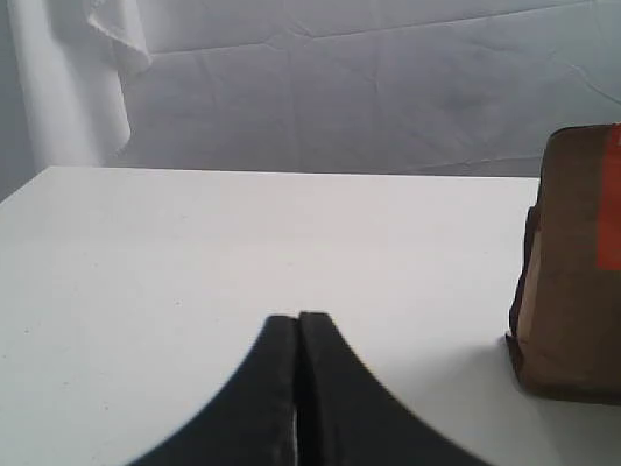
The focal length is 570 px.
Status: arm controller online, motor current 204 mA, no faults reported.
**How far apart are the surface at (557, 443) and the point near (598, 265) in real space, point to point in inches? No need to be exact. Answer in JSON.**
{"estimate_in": 4}

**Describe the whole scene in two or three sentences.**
A mostly empty white table fills much of the view, with a pale grey, sheet-like backdrop behind it. A brown object with a red patch stands at the right edge, partly cut off. The dark tip of the gripper points in from the bottom.

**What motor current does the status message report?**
204 mA

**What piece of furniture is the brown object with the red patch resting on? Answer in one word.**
Table

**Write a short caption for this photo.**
Brown and red object on a white surface

